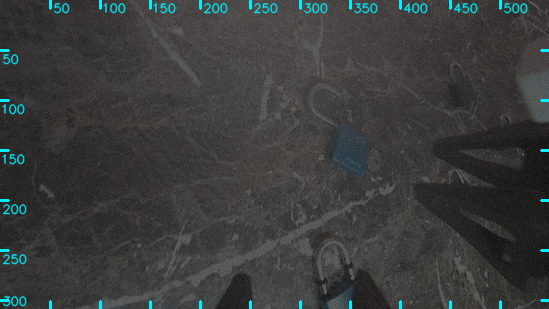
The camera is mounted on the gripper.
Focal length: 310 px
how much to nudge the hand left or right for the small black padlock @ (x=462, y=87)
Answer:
right 20.6 centimeters
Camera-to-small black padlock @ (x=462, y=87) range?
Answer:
37.6 centimeters
